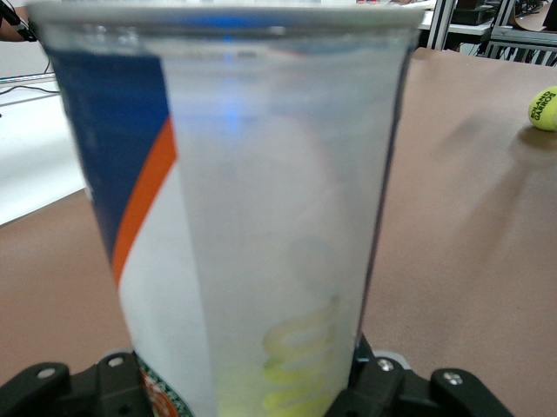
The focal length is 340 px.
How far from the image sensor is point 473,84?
2.437ft

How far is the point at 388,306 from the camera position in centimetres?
27.1

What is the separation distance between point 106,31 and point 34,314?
0.295 m

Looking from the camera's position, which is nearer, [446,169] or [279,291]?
[279,291]

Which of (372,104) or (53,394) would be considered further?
(53,394)

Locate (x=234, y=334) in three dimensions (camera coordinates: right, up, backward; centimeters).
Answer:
(-1.1, -2.9, -7.9)

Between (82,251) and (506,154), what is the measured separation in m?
0.553

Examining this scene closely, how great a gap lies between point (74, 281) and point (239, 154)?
0.301 metres

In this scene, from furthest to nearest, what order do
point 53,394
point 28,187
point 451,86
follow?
point 451,86
point 28,187
point 53,394

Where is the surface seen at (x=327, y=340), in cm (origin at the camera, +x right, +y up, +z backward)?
(1.2, -3.4, -8.8)

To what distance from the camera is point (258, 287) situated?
74 millimetres

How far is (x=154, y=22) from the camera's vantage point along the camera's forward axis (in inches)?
2.03

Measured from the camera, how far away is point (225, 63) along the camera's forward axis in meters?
0.055

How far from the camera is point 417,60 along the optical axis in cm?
92.5

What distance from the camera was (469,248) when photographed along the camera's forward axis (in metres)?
0.323

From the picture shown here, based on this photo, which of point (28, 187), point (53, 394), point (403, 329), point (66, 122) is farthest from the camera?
point (66, 122)

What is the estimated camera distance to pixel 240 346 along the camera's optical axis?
0.081 metres

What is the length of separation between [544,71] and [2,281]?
3.641 ft

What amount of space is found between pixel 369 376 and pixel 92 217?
364 mm

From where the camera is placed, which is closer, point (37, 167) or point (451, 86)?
point (37, 167)

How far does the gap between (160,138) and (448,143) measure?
1.749ft

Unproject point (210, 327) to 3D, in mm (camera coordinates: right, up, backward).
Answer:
(-17, -27, -78)

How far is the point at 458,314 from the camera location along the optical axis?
26.4 centimetres
